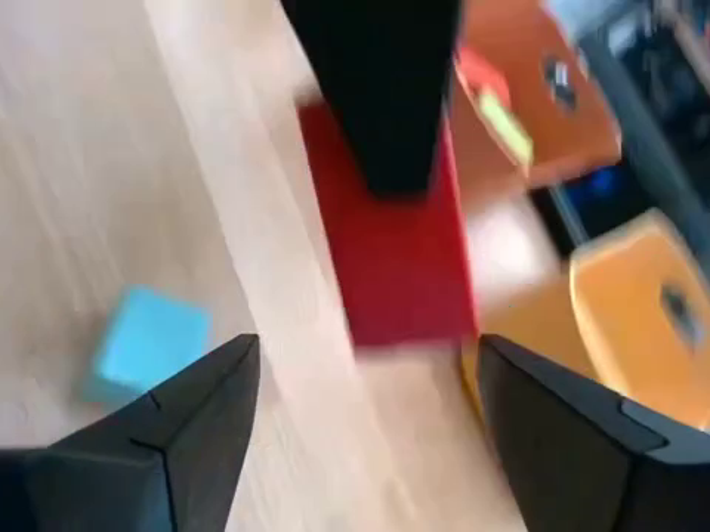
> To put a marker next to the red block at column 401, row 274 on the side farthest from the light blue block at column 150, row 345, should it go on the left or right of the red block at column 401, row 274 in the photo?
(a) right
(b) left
a
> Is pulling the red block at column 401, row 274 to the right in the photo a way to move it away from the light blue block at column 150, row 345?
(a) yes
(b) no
a
